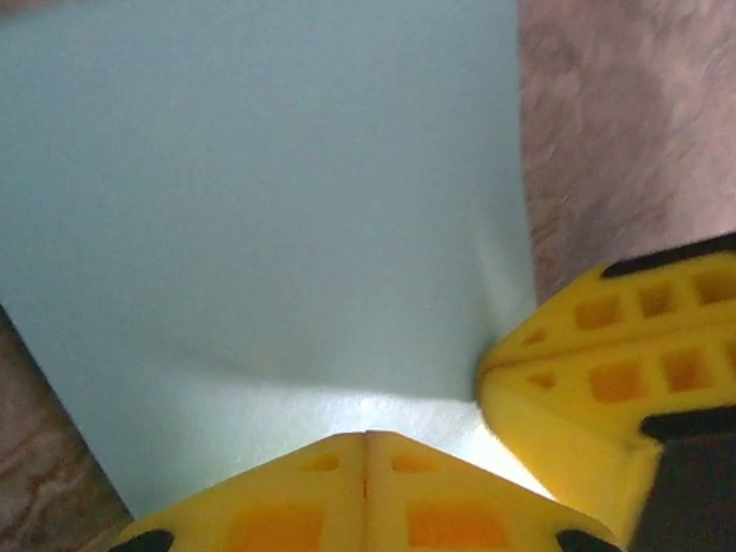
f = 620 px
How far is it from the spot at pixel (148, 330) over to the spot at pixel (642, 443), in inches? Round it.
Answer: 3 inches
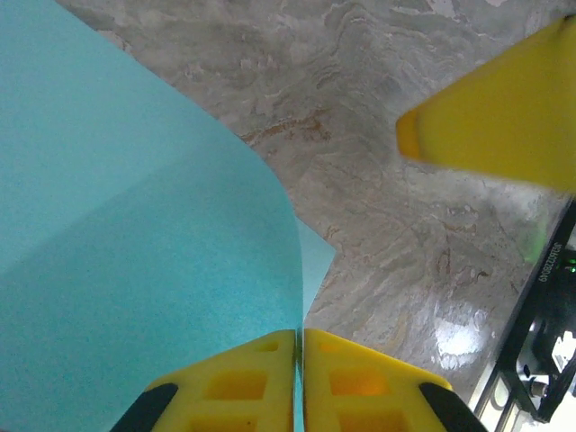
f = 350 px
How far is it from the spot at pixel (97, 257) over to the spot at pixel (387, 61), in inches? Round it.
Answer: 7 inches
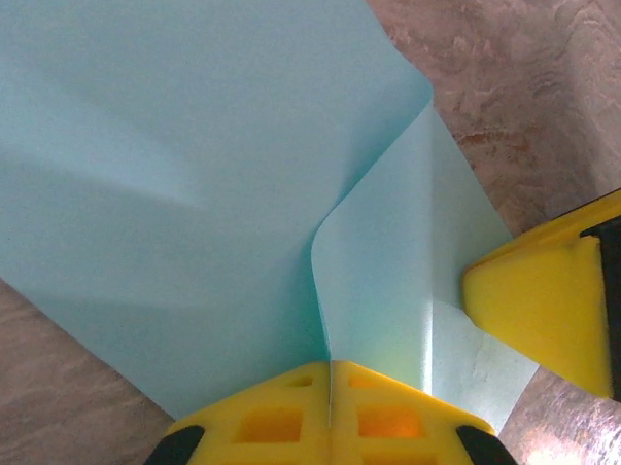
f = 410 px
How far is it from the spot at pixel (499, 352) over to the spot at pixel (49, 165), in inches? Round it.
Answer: 5 inches
